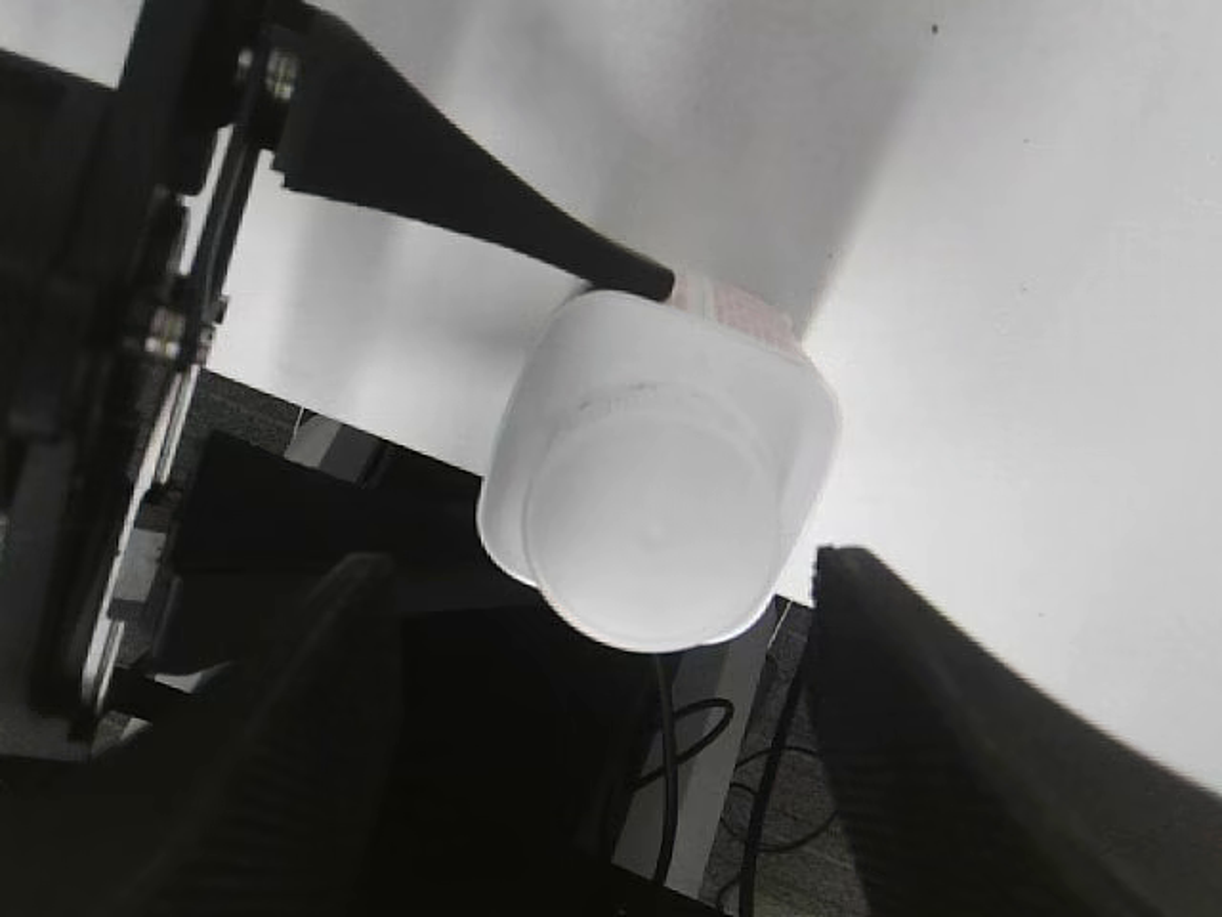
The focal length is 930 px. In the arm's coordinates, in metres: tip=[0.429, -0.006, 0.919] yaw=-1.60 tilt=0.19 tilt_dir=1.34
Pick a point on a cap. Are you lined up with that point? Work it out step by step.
Cap: at (657, 505)
Spot straight below the gripper: (630, 539)
Gap right in the picture ≈ 0.004 m
Gap up in the picture ≈ 0.004 m
Picture right, in the arm's axes = (cos(yaw), sin(yaw)) = (cos(-1.60), sin(-1.60)) = (-0.029, -1.000)
Picture up, in the arm's axes = (-sin(yaw), cos(yaw)) = (1.000, -0.029)
Move = gap right * picture right + gap up * picture up = 0.004 * (-0.029, -1.000) + 0.004 * (1.000, -0.029) = (0.004, -0.004) m
New position = tip + move = (0.429, -0.006) + (0.004, -0.004) = (0.433, -0.010) m
Length of the move = sqrt(0.004^2 + (-0.004)^2) = 0.006 m
Lined up (within 0.02 m)? 0.006 < 0.02, so yes
